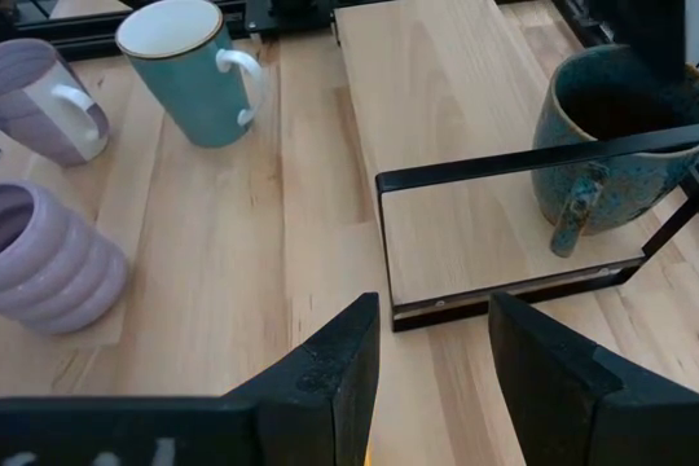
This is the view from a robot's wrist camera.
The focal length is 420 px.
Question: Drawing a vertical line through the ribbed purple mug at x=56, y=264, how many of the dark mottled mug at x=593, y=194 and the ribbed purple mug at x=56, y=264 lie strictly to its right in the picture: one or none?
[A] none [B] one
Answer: B

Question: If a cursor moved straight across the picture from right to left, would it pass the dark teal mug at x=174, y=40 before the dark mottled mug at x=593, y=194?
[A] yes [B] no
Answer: B

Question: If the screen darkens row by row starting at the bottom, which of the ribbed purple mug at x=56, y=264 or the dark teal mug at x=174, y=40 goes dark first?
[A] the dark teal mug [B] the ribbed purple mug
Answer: B

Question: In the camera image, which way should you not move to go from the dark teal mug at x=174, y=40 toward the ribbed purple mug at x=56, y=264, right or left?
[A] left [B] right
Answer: B

